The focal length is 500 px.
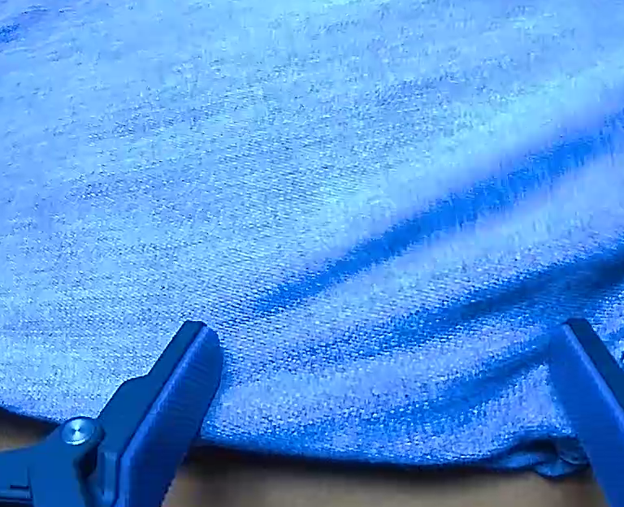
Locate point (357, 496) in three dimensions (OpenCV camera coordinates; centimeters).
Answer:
(1.0, 6.8, 12.7)

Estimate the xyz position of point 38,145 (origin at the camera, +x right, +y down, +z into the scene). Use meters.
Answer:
(-0.110, -0.038, 0.174)

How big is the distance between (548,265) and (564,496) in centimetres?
6.6

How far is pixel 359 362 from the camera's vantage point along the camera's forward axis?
0.418ft

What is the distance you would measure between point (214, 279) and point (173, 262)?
15mm

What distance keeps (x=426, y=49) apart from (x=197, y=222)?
95mm

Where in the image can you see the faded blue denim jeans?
(332, 136)

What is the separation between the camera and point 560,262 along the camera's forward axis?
122 mm

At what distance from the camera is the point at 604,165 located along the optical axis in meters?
0.129

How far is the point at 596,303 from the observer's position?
0.124m

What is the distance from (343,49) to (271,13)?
3.5cm

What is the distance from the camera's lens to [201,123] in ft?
0.531

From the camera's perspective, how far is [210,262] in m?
0.144

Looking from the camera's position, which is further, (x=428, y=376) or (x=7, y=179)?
(x=7, y=179)

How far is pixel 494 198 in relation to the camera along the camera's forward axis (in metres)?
0.132

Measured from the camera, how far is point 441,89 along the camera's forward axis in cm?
14.9
